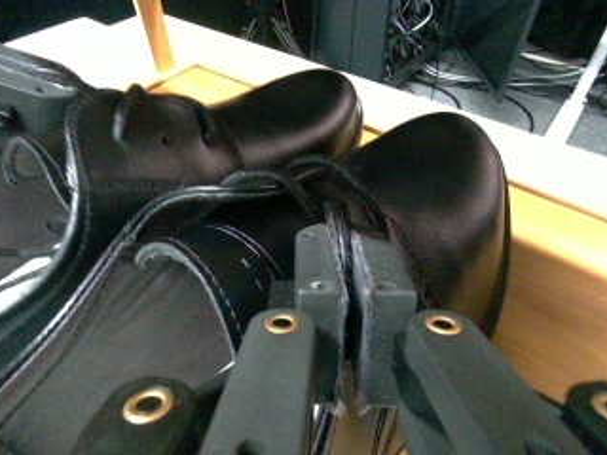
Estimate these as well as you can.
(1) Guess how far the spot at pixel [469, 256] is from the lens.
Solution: 165 millimeters.
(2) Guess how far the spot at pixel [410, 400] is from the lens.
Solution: 69 millimeters.
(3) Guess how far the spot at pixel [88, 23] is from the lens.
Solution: 467 millimeters.
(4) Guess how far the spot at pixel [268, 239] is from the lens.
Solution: 110 millimeters.
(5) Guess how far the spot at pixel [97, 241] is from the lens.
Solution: 105 millimeters.
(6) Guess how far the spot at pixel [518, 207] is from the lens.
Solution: 249 millimeters.
